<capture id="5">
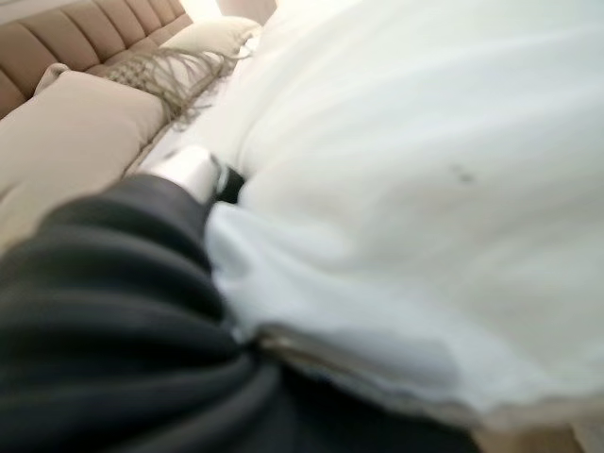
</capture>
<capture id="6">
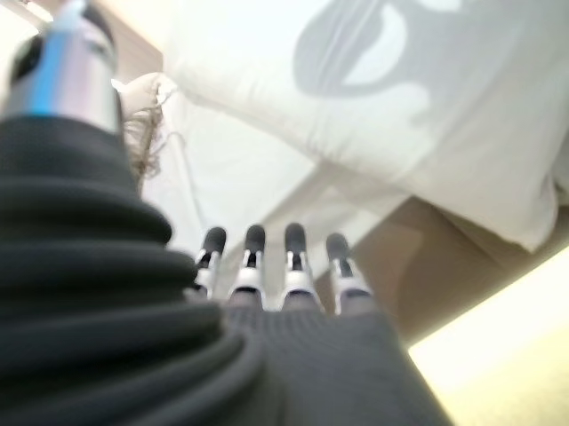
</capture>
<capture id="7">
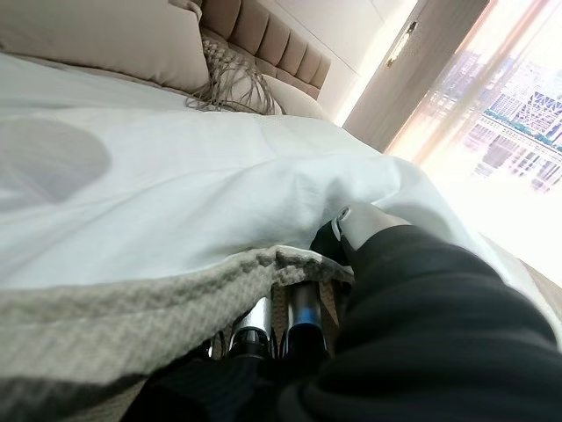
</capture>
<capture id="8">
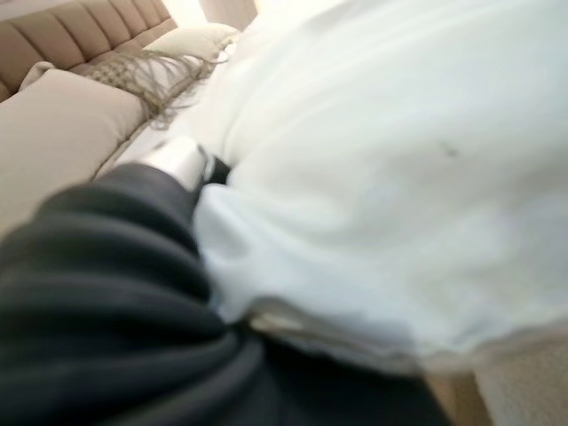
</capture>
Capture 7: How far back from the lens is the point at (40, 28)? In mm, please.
623
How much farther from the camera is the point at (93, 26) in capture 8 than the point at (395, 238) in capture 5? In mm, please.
1048
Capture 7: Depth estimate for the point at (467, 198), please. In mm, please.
2187
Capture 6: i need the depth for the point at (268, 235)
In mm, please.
466
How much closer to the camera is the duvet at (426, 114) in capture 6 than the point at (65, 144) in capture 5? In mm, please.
370
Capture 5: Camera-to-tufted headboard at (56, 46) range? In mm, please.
933
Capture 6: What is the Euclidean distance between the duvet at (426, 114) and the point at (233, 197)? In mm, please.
311
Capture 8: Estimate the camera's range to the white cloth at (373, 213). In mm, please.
80
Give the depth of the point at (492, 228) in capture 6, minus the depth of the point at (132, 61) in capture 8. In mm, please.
-613
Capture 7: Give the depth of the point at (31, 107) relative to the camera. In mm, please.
456
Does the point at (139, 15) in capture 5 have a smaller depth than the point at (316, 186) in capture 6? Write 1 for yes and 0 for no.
0
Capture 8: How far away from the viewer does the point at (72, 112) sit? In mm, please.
716
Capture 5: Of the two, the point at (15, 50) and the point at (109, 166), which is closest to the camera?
point at (109, 166)
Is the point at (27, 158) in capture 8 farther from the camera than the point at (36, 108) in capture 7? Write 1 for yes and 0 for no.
1
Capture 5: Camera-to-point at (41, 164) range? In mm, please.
586
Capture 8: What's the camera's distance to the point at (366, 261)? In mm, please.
77
